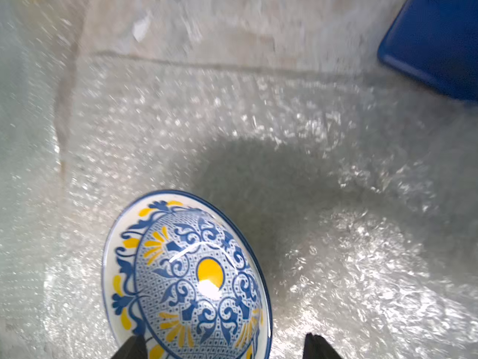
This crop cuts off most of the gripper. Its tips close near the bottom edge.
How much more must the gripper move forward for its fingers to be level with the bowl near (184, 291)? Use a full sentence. The axial distance from the jaws to the bowl near (184, 291) is 76 mm.
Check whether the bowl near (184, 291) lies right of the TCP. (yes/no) no
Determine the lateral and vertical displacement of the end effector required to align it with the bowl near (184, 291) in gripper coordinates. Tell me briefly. It's 26 mm to the left and 46 mm down.
